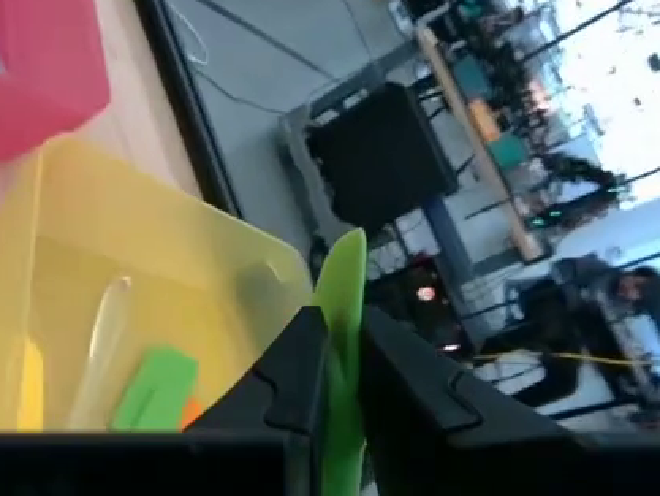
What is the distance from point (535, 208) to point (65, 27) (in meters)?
1.69

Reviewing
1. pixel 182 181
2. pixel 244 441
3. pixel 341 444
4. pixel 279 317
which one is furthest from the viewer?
pixel 182 181

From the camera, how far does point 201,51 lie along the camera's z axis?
2075mm

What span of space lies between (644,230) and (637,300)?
1.839 ft

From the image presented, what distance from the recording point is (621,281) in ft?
8.12

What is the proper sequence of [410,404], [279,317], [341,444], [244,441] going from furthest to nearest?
[279,317] > [341,444] > [410,404] > [244,441]

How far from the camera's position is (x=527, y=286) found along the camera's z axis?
226.7cm

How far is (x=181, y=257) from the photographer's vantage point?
0.983ft

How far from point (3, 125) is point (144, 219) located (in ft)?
0.27

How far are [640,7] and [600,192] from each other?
1539 mm

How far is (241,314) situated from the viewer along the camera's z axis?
1.109 feet

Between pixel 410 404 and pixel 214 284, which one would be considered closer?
pixel 410 404

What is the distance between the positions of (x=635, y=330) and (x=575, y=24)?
5.685 ft

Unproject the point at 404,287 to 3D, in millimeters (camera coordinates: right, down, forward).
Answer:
(255, 137, 1814)

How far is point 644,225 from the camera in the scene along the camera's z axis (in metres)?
2.86

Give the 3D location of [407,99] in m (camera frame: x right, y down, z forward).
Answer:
(0.241, -0.472, 1.622)

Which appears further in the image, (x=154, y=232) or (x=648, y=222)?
(x=648, y=222)

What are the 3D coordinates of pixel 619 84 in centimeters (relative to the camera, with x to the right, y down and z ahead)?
(159.8, -90.7, 292.3)

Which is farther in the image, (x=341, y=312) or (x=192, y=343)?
(x=192, y=343)

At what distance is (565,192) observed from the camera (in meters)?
1.96

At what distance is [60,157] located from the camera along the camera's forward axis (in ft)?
0.70

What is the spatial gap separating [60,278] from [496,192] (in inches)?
61.08

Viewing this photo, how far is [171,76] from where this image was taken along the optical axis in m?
0.41
